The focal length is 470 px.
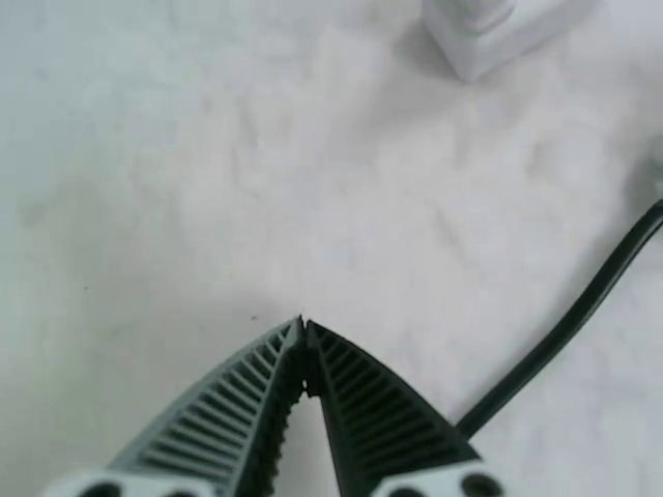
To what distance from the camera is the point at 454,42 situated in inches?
5.41

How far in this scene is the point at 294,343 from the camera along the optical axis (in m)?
0.117

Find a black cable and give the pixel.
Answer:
(565,330)

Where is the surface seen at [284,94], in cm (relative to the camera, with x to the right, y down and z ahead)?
(-1.6, -5.2, 15.7)

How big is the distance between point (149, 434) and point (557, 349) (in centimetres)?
10.5

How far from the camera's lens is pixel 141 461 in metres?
0.080

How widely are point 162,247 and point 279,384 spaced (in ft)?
0.245

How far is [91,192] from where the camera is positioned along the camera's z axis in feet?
0.532

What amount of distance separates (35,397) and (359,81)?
14.8 cm

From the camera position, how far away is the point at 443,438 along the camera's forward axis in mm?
87

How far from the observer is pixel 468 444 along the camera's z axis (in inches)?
3.34

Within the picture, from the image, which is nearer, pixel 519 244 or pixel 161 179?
pixel 519 244

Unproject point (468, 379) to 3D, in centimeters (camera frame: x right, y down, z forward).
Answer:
(3.9, 3.7, 13.3)

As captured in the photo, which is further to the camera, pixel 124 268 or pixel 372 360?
pixel 124 268

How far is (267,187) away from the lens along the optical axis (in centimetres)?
15.2

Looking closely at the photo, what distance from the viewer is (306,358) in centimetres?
12.3

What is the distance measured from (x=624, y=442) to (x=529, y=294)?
0.147 ft

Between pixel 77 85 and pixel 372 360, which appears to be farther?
pixel 77 85
